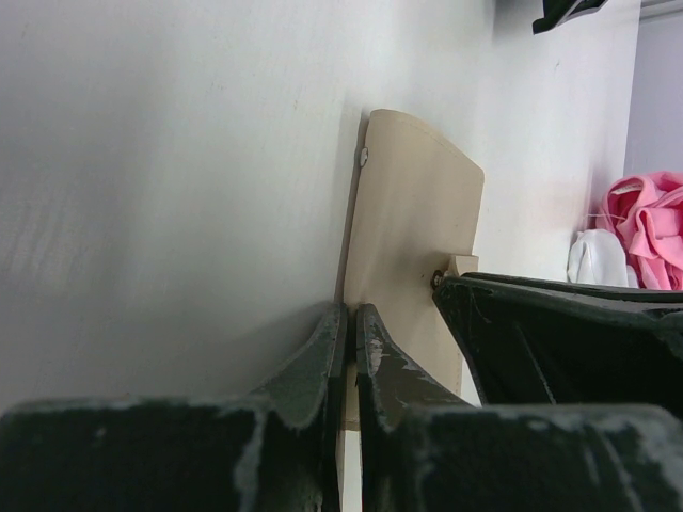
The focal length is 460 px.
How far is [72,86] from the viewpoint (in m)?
0.087

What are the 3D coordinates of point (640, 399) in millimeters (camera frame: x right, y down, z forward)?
(72, 34, 107)

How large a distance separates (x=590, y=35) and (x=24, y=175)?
0.486 metres

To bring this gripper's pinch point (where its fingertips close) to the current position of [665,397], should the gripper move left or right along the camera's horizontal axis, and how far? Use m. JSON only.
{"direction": "right", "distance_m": 0.070}

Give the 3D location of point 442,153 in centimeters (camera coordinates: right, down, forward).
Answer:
(3.9, -3.9, 17.5)

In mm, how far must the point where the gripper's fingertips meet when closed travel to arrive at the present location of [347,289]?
8

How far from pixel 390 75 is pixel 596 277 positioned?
0.314 meters

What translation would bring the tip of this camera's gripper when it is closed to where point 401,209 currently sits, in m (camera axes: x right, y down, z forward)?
(0.017, -0.035, 0.010)

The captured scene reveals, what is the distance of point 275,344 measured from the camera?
0.132m

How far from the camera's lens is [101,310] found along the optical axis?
0.093 m

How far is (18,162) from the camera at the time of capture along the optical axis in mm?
81

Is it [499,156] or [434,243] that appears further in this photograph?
[499,156]

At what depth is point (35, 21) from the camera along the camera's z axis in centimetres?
8.2

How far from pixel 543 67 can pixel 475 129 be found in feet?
0.424

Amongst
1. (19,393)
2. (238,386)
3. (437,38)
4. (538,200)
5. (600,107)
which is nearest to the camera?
(19,393)

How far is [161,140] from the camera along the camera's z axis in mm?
101

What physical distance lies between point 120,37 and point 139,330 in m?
0.060

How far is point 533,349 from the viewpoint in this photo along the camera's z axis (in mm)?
130

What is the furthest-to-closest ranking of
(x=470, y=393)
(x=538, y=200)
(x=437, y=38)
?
(x=538, y=200)
(x=470, y=393)
(x=437, y=38)

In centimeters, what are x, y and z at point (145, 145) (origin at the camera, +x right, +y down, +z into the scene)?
(-4.1, -2.3, 9.8)

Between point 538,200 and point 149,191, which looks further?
point 538,200

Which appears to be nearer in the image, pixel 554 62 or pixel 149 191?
pixel 149 191

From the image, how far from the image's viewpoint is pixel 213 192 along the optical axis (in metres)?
0.112

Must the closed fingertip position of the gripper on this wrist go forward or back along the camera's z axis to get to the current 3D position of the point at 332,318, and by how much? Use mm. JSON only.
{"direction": "back", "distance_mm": 20}

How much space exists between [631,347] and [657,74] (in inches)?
31.12

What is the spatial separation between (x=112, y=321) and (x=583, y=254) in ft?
1.307

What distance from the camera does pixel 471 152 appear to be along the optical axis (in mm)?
228
